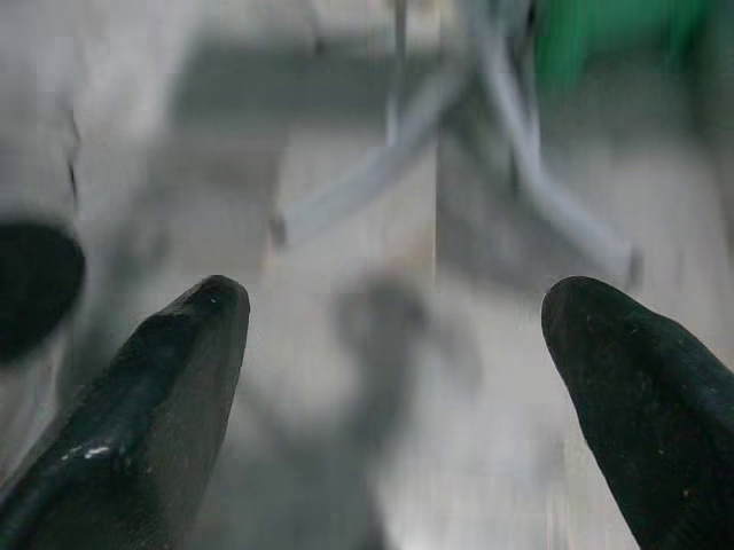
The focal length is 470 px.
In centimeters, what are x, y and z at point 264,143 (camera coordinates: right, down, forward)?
(-19.4, -24.4, 89.6)

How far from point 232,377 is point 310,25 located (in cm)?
107.7

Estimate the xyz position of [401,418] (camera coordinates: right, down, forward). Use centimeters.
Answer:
(5.4, 21.8, 68.8)

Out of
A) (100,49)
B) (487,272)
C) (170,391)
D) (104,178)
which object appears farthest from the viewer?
(100,49)

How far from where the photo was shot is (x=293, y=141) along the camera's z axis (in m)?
0.893

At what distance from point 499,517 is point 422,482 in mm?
110

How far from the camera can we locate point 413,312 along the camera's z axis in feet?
2.466

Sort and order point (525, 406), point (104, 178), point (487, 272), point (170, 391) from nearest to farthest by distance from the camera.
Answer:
point (170, 391), point (525, 406), point (487, 272), point (104, 178)

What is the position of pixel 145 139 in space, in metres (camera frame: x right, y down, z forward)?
(-0.436, -0.261, 0.923)

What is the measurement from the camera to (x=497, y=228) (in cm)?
80.5

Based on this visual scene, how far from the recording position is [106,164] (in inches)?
35.69

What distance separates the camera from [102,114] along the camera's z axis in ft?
3.136

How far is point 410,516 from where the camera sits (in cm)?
63.7

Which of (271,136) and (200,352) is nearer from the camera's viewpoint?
(200,352)

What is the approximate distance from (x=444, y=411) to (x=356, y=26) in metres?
0.807

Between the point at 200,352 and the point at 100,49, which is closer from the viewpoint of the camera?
the point at 200,352

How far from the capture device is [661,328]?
7.1 cm

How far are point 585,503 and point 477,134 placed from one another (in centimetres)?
63.0

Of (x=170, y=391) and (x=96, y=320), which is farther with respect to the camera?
(x=96, y=320)

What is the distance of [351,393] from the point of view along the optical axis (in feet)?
2.317

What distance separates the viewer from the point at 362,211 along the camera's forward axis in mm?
830

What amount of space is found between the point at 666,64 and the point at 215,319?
111.6 centimetres

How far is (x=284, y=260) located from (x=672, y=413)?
0.764 meters
